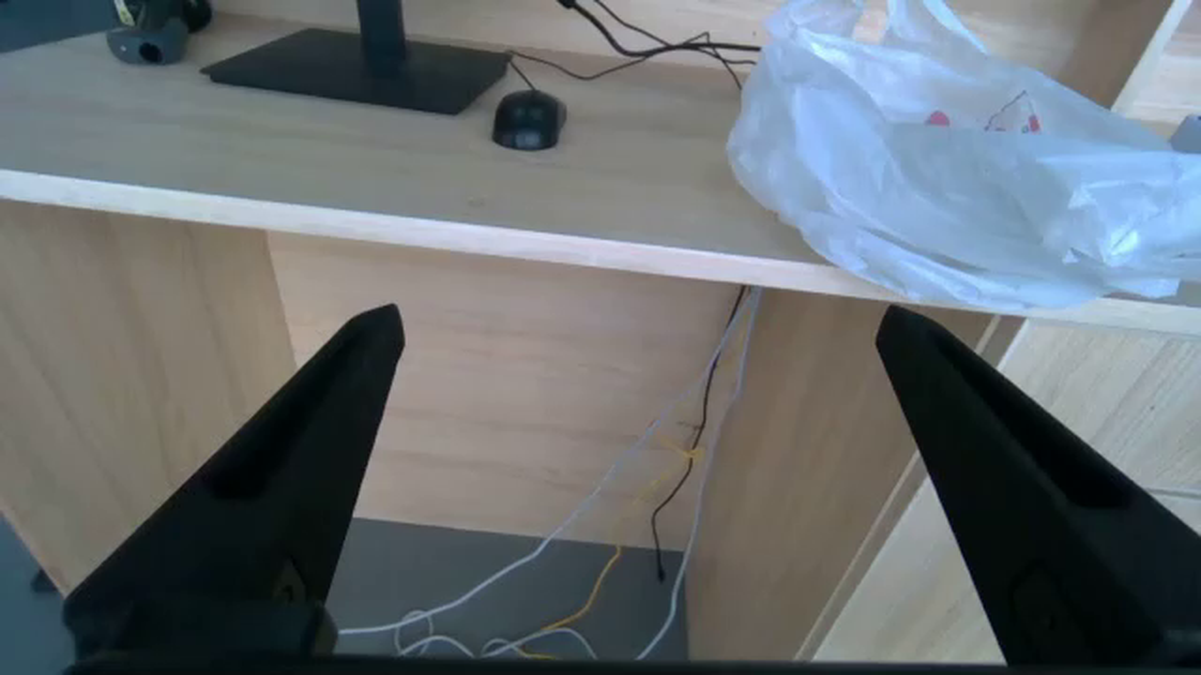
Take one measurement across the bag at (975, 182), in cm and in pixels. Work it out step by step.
Actual size ≈ 25.4 cm
Edges: (760, 57), (1171, 295)
Size in pixels = √((1171 - 760)² + (295 - 57)²) = 475 px
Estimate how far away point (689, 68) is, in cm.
69.6
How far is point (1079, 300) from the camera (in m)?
0.267
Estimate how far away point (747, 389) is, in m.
0.881
